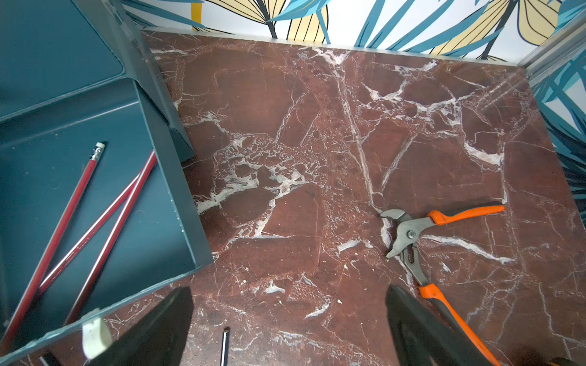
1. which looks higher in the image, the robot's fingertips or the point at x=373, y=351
the robot's fingertips
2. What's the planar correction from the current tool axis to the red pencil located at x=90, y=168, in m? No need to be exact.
left: 0.21 m; up: 0.00 m
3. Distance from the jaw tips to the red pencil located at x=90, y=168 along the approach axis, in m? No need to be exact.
about 0.13 m
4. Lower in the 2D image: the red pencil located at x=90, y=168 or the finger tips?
the finger tips
